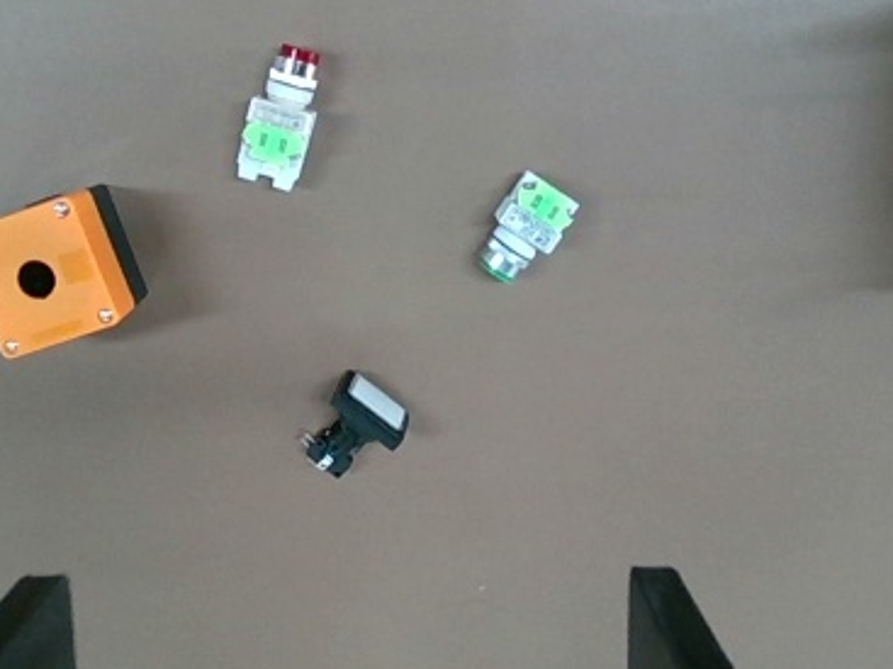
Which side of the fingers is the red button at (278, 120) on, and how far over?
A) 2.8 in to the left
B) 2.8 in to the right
A) 2.8 in to the left
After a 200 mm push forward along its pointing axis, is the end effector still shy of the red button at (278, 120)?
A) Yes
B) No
A) Yes
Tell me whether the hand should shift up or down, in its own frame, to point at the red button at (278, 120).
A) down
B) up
B) up
